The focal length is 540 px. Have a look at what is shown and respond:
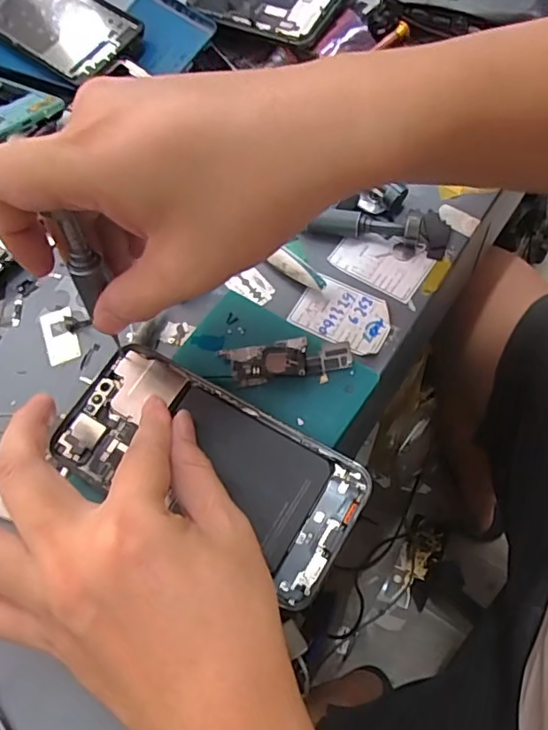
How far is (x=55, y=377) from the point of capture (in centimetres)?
33.8

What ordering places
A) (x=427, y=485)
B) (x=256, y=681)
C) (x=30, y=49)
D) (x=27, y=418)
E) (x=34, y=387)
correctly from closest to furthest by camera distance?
(x=256, y=681) → (x=27, y=418) → (x=34, y=387) → (x=30, y=49) → (x=427, y=485)

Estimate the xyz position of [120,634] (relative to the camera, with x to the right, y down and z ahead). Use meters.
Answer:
(-0.055, 0.097, 0.190)

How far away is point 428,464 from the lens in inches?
38.76

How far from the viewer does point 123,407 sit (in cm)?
29.2

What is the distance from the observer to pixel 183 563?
0.644ft

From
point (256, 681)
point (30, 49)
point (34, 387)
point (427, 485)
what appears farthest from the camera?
point (427, 485)

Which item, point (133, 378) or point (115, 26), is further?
point (115, 26)

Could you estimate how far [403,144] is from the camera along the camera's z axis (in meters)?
0.203

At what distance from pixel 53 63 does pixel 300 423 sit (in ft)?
1.163

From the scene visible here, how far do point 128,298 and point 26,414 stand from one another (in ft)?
0.235

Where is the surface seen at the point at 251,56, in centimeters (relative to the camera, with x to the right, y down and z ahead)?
(-1.6, -23.5, 42.4)

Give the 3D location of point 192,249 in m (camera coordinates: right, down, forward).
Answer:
(-0.030, -0.043, 0.203)

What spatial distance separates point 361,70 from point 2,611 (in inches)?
9.87

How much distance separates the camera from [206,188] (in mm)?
189

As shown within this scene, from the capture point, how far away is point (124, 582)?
18.8cm

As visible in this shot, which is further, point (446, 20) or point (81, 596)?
point (446, 20)

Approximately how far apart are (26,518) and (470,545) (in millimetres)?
882

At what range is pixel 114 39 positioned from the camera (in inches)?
16.98

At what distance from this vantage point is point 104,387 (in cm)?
29.7

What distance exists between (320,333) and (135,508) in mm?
167

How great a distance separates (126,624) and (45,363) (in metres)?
0.201

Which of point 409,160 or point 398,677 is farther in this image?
point 398,677
